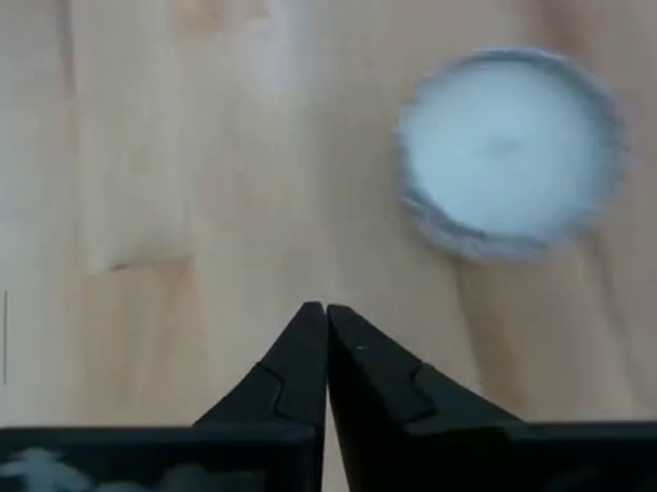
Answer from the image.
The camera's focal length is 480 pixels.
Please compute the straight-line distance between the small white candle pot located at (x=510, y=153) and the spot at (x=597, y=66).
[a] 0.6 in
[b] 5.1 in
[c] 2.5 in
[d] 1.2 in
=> c
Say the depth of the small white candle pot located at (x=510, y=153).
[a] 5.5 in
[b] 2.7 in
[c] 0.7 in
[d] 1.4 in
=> a
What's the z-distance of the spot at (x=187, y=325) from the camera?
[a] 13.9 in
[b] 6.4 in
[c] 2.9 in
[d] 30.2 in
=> b
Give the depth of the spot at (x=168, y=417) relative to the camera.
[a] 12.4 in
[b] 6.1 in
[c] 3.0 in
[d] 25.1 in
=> b
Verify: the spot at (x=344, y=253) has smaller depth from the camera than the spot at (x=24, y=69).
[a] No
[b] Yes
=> b
